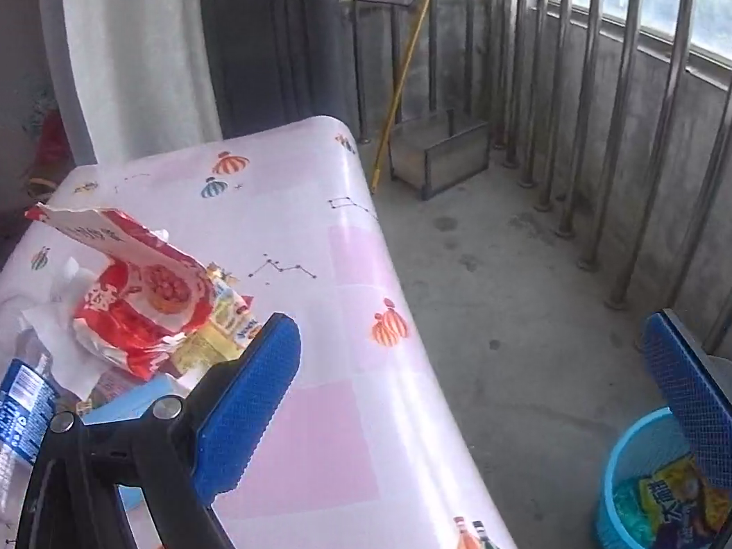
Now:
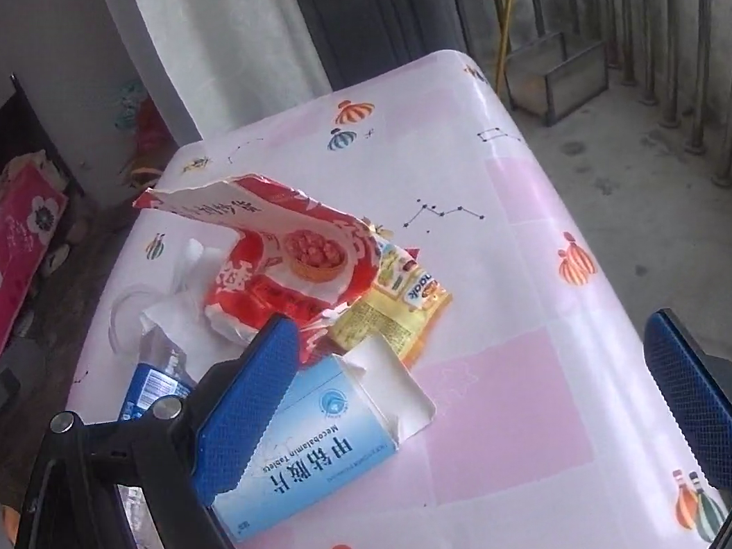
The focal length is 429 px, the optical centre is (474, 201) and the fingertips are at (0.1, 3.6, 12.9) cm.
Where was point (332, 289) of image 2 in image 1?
[177, 320]
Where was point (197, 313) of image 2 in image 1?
[66, 323]
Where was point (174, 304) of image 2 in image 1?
[48, 311]
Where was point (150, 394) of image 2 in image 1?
[21, 387]
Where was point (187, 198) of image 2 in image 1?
[67, 218]
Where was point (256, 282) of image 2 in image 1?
[117, 305]
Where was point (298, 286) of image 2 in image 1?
[151, 315]
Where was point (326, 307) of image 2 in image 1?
[167, 335]
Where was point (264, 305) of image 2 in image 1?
[121, 326]
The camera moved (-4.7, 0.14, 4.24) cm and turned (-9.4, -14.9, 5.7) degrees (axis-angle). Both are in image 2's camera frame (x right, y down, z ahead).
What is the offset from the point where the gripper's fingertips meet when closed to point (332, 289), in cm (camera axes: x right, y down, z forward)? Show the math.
Match in image 1: (177, 320)
Lens distortion: too large to triangulate
Estimated depth: about 28.9 cm
Right of the camera: about -10.1 cm
Down from the camera: about 6.2 cm
Offset = (right, down, depth) - fingertips = (-10.1, 6.2, 28.9) - (0.1, 3.6, 12.9) = (-10.2, 2.6, 16.0) cm
If I closed now, would that point be between the fingertips? no
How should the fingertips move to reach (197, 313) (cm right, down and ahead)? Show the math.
Match in image 1: (66, 323)
Lens distortion: too large to triangulate
Estimated depth: about 27.0 cm
Right of the camera: about -21.2 cm
Down from the camera: about 8.6 cm
Offset = (right, down, depth) - fingertips = (-21.2, 8.6, 27.0) - (0.1, 3.6, 12.9) = (-21.3, 5.0, 14.1) cm
If I closed now, would that point be between the fingertips? no
